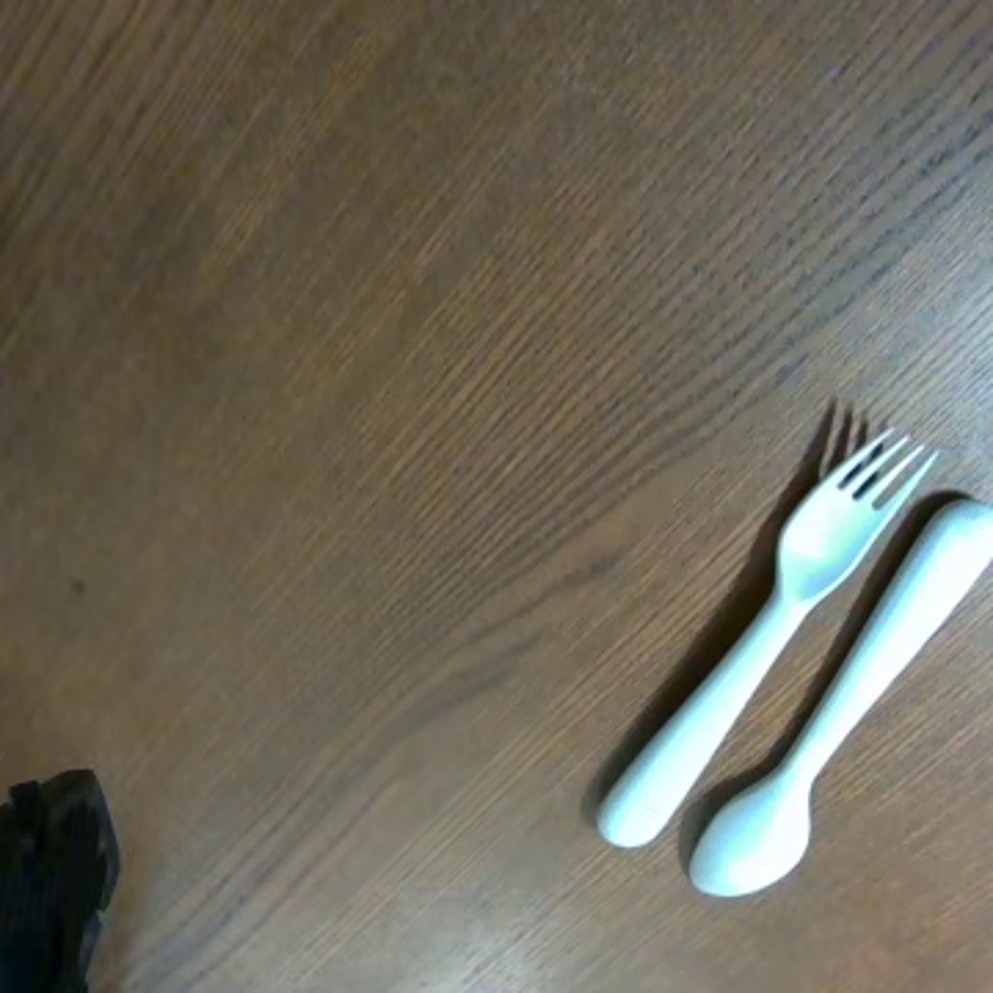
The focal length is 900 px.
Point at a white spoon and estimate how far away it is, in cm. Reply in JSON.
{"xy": [757, 831], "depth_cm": 28.9}
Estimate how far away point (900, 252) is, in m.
0.23
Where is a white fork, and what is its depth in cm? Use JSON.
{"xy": [831, 533], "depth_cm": 25.4}
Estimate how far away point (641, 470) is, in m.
0.26
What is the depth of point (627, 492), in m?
0.26
